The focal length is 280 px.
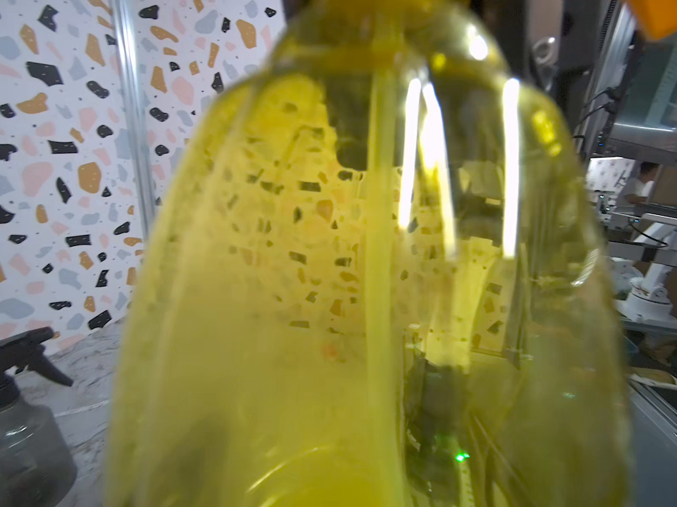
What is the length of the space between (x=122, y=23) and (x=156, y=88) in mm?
123

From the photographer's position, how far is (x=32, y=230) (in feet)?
1.874

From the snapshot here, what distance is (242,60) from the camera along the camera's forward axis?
26.28 inches

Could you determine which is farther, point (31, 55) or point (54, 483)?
point (31, 55)

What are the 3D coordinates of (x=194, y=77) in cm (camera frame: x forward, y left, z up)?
(69.6, 34.0, 38.7)

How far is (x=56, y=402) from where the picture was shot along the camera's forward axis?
485 millimetres

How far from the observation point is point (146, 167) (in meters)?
0.767

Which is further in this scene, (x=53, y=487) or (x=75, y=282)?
(x=75, y=282)

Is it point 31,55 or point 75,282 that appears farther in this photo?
point 75,282

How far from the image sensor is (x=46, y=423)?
0.338m

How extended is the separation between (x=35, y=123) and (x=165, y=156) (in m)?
0.234

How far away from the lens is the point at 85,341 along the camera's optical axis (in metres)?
0.630

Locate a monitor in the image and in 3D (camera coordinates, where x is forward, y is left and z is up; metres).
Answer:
(672, 87), at (0.486, -0.585, 0.273)

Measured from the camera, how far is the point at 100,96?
0.658 metres

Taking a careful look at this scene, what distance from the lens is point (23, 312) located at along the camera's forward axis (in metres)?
0.565

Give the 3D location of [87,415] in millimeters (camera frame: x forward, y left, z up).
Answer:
(465, 409, -248)

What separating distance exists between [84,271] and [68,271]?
35mm

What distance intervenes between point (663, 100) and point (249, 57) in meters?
0.810
